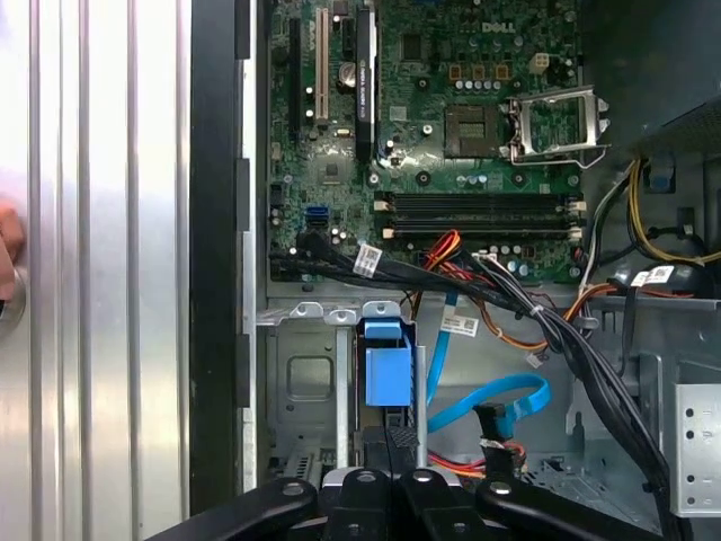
Depth to the blue caddy at x=386, y=372, please. A rough figure will do. -> 0.21 m
What is the depth value of point x=201, y=140? A rough figure will do. -> 0.19 m
In the actual world, point x=364, y=131 is how far from the blue caddy at x=386, y=372? A rough figure will do. -> 0.15 m
What depth would a depth sensor at the camera report for point x=52, y=460? A rough figure will do. -> 0.36 m
Camera distance of point x=60, y=210? A rough figure will do. -> 0.36 m
I want to know how far point x=159, y=129 is from the camera. A rough figure will do. -> 0.36 m
Range to point x=652, y=500? A rough figure will do. -> 0.27 m
Judge whether point x=409, y=281 lies more than 0.1 m away from the camera. Yes or no? -> Yes
